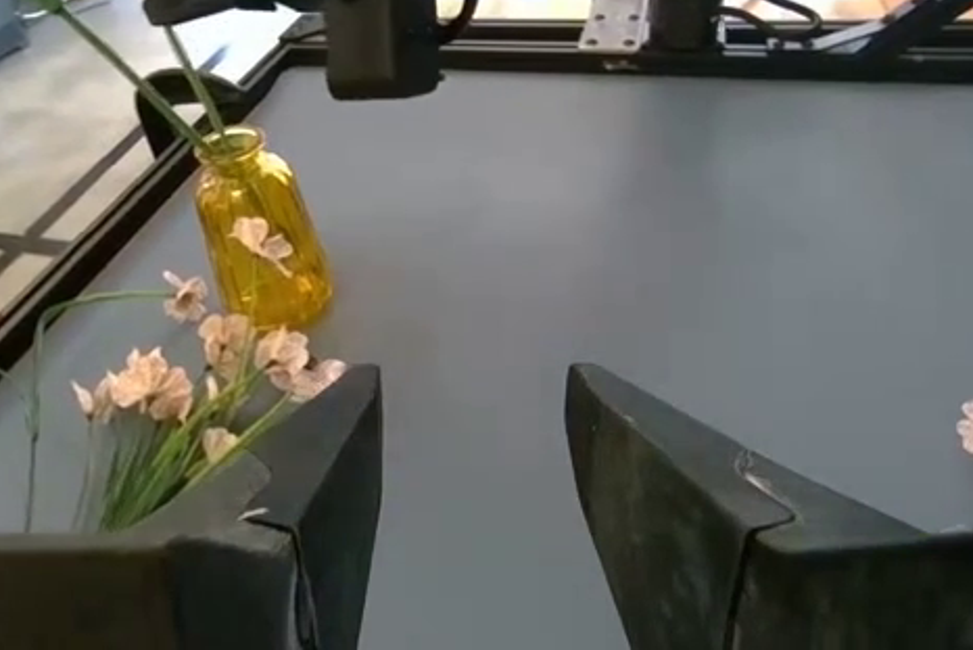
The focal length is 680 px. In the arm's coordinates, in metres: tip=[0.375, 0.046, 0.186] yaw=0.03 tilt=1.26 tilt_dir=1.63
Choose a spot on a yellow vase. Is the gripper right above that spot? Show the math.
Yellow vase: at (236, 189)
Spot straight below the gripper: below the image
Gap right in the image ~ -0.108 m
Gap up in the image ~ 0.228 m
Image right, in the arm's axes = (cos(yaw), sin(yaw)) = (cos(0.03), sin(0.03)) = (1.000, 0.030)
Image up, in the arm's axes = (-sin(yaw), cos(yaw)) = (-0.030, 1.000)
Move = gap right * image right + gap up * image up = -0.108 * (1.000, 0.030) + 0.228 * (-0.030, 1.000) = (-0.115, 0.225) m
New position = tip + move = (0.375, 0.046) + (-0.115, 0.225) = (0.260, 0.271) m
Distance to move = sqrt((-0.115)**2 + 0.225**2) = 0.253 m
Lined up (within 0.02 m)? 0.253 >= 0.02, so no
